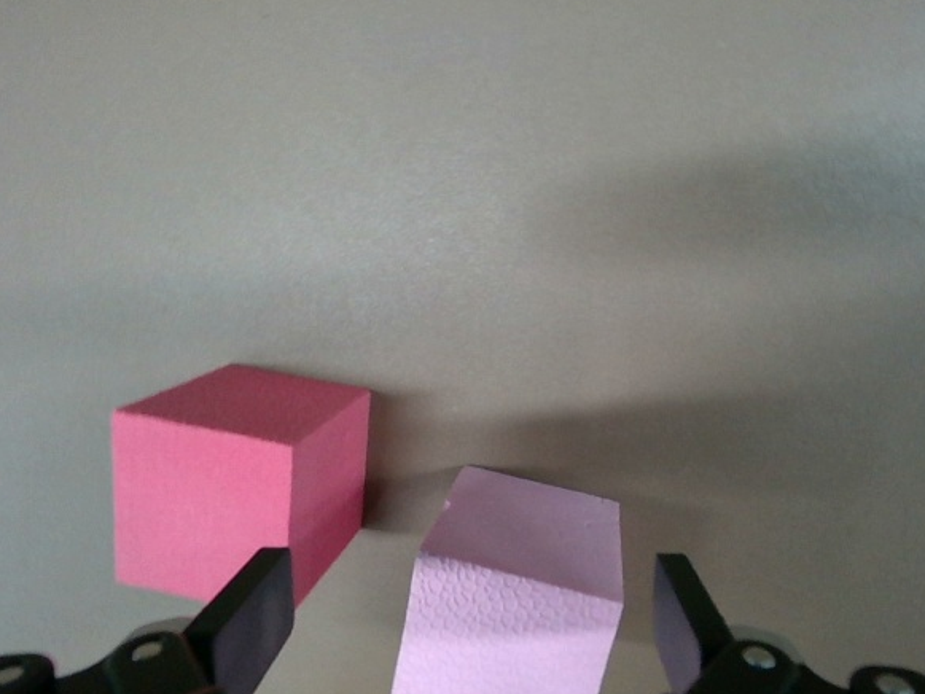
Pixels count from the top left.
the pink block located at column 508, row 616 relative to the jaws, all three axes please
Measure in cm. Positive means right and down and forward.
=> [+0.9, +1.5, +1.2]
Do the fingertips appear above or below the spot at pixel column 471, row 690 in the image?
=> above
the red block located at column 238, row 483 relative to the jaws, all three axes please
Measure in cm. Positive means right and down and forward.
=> [-7.2, -2.1, +2.1]
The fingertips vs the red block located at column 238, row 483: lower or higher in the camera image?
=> lower
